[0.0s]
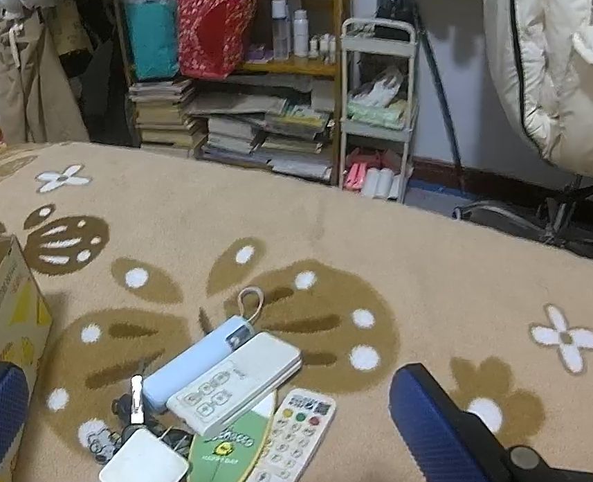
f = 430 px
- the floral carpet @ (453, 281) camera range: 44.5 centimetres
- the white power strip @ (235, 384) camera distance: 31.8 centimetres
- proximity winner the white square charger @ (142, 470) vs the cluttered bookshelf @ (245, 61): the white square charger
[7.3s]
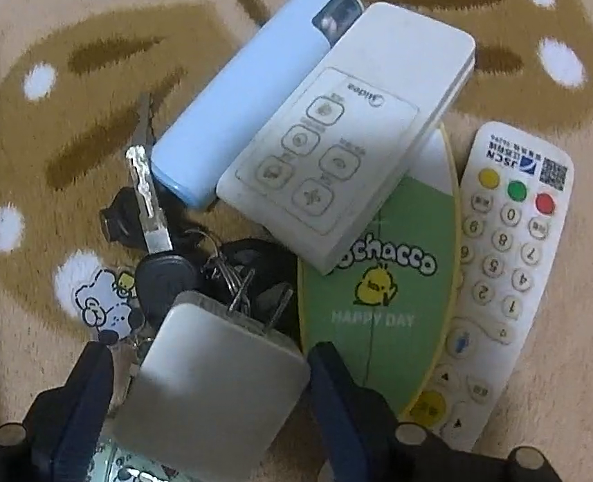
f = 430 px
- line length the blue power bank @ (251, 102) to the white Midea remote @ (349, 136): 3.7 centimetres
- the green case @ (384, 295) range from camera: 13.2 centimetres
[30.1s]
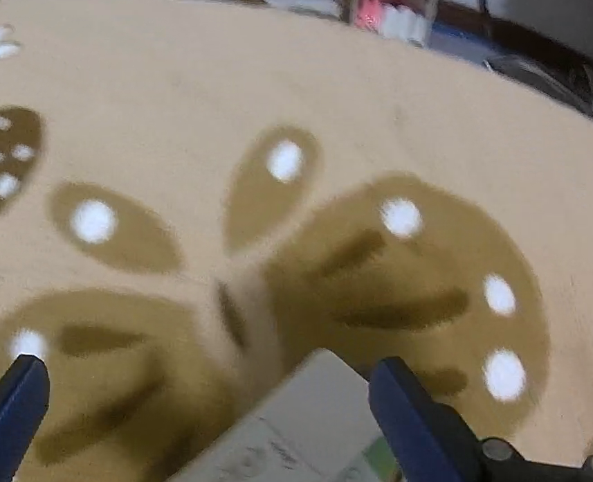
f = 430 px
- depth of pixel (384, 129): 28.0 centimetres
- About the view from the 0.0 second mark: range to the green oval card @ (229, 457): 27.2 centimetres
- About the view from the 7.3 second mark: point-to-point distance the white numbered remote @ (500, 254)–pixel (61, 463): 13.7 centimetres
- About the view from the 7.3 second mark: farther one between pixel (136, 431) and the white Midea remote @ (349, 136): the white Midea remote @ (349, 136)
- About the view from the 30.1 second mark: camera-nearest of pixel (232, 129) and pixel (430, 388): pixel (430, 388)
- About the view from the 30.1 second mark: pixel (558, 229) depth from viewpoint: 25.1 centimetres
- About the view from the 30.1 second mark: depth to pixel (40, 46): 31.6 centimetres
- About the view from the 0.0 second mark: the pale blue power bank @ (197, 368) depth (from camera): 33.1 centimetres
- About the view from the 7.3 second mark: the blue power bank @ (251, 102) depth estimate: 14.5 centimetres
